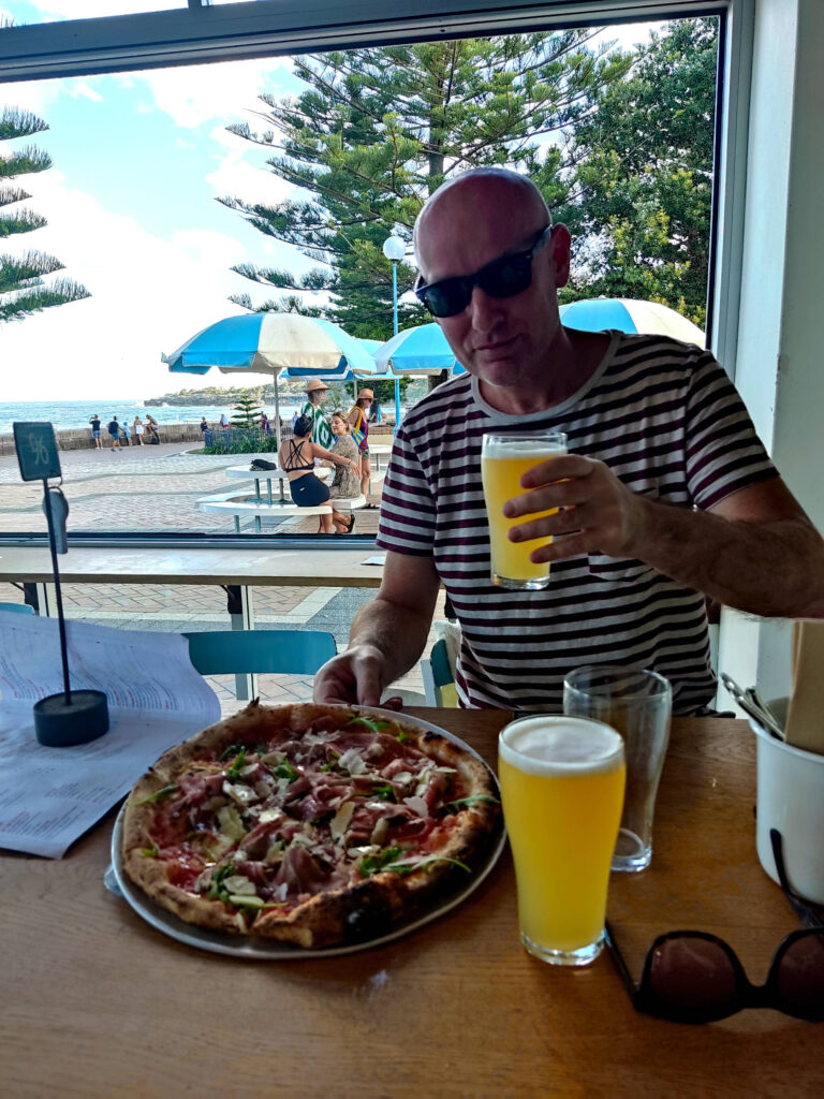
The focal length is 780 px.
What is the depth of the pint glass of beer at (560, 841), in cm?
76.4
